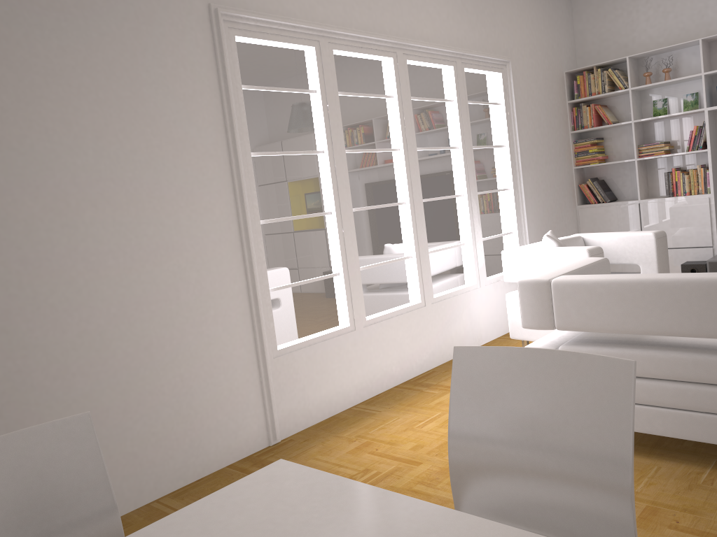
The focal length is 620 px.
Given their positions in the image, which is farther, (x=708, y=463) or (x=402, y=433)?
(x=402, y=433)

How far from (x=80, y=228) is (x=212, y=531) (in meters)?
2.01

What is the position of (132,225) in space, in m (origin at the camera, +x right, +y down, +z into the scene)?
(-1.11, -0.15, 3.05)

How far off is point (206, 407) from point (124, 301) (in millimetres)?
748

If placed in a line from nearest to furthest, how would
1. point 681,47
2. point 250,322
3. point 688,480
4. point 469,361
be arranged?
1. point 469,361
2. point 688,480
3. point 250,322
4. point 681,47

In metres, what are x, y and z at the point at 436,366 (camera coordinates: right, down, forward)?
(0.61, 0.87, 4.85)

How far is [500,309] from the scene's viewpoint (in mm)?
5590

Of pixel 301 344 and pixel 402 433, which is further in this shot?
pixel 301 344

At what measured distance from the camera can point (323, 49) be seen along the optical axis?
406 centimetres

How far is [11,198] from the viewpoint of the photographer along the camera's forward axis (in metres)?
2.65

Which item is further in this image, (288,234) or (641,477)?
(288,234)

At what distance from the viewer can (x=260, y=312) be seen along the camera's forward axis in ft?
11.7

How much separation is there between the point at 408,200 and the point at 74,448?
3514 mm

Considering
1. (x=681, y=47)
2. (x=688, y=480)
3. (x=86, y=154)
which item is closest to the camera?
(x=688, y=480)

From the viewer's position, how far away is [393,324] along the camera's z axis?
449cm

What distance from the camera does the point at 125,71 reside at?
3.05 m

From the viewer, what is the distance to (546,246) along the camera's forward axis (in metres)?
4.73

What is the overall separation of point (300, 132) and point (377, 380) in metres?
1.78

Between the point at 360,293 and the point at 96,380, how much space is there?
6.12 ft

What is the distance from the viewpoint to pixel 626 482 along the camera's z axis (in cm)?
133

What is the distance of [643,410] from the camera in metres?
2.86

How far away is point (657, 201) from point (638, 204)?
183mm

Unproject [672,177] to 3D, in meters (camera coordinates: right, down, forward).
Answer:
(3.15, -0.78, 6.24)
